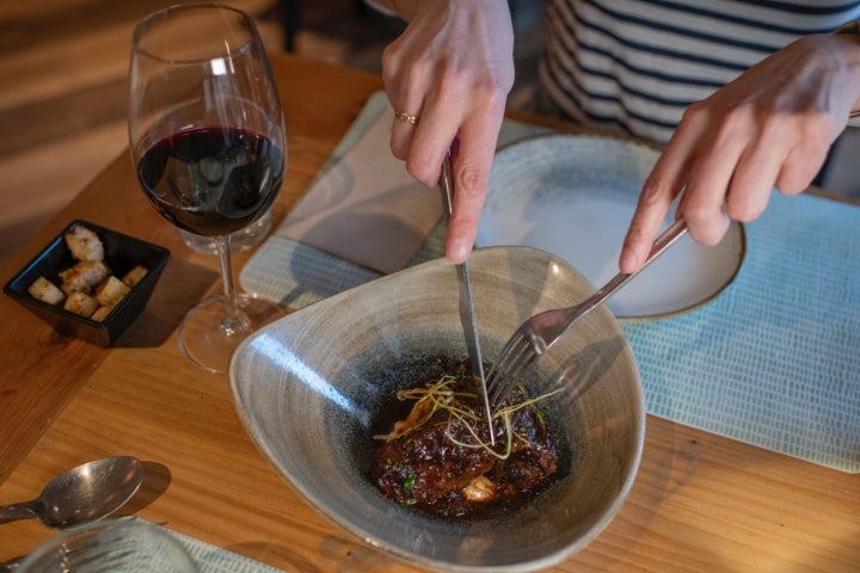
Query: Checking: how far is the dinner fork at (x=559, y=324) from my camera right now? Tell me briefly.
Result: 70.8cm or so.
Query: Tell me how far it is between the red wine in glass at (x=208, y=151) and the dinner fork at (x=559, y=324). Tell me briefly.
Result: ~21.9cm
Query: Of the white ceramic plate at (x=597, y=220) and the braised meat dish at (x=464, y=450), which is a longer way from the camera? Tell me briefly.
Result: Looks like the white ceramic plate.
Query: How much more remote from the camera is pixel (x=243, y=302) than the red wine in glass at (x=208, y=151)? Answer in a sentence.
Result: Pixel (x=243, y=302) is farther by 11.3cm.
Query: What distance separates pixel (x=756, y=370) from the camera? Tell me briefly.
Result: Around 77.2cm.
